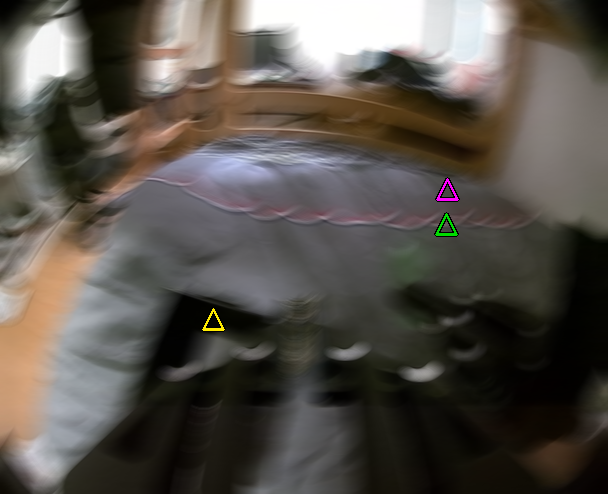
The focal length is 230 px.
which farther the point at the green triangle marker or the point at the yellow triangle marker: The point at the green triangle marker.
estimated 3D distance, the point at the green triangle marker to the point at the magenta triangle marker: 134 mm.
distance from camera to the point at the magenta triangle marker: 503 mm.
